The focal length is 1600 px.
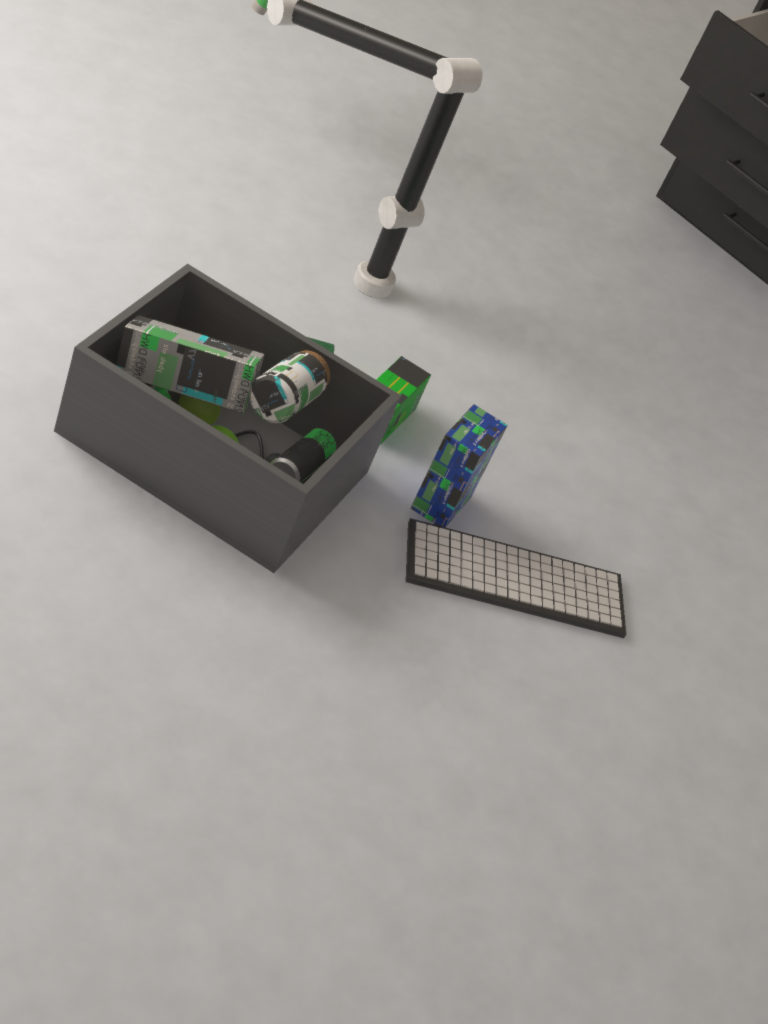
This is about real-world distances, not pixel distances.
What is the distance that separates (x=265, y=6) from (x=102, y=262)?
2.164 ft

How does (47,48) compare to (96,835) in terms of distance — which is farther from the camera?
(47,48)

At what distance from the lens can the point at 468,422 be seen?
2.468 meters

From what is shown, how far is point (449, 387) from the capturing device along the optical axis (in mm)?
2790

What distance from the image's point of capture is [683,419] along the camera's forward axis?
2.948 meters

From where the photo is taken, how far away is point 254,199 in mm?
2998

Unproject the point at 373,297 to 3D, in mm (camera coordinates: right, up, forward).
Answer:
(-19, 388, 2902)

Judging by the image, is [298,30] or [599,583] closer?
[599,583]

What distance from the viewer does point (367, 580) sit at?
239.9cm

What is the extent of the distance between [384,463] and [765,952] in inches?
37.49

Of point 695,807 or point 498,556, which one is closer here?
point 695,807

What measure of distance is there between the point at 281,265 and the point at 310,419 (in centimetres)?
45.1

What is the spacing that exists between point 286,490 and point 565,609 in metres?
0.506

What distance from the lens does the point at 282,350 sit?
2499 millimetres

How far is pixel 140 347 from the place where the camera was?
2.346m

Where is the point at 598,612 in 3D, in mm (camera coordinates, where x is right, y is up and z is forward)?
(333, -156, 2492)

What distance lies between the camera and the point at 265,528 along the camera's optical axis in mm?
2307
